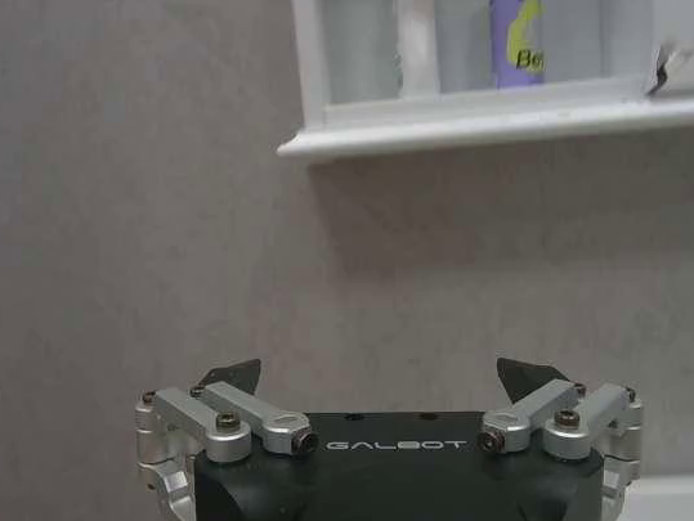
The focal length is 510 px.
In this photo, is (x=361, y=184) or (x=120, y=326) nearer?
(x=361, y=184)

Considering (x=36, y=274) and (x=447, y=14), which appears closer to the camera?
(x=447, y=14)

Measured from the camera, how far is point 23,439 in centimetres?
58.7

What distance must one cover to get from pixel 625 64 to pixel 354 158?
10.10 inches

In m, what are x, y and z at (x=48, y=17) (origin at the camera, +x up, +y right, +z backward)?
(0.251, -0.307, -0.512)

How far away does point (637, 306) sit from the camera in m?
0.508

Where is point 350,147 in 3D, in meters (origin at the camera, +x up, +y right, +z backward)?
(0.089, 0.004, -0.392)

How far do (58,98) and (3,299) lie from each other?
231mm

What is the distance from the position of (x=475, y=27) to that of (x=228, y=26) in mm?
247

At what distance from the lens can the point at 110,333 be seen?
0.560 meters

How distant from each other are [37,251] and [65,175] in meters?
0.090

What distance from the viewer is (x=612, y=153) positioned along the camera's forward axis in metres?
0.487

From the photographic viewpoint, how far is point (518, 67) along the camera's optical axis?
1.422 feet

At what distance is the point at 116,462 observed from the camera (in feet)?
1.921

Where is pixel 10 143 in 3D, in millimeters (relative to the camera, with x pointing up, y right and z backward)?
(125, -358, -534)

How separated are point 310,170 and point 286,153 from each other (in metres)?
0.121

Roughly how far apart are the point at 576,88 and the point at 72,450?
25.38 inches

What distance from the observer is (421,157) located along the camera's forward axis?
1.655ft

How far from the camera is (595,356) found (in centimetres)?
52.0

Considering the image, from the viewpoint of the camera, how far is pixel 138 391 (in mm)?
569
